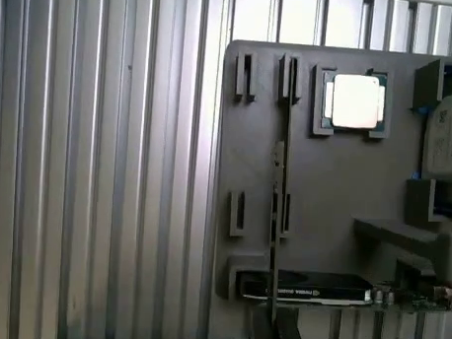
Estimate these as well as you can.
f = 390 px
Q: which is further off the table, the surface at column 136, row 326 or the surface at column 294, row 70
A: the surface at column 294, row 70
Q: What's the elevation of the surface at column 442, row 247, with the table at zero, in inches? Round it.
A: approximately 5 in
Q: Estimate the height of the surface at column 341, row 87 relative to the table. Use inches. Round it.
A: approximately 1 in
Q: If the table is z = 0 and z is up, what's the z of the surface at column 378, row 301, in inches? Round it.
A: approximately 3 in
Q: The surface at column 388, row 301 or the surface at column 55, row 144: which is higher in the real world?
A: the surface at column 388, row 301
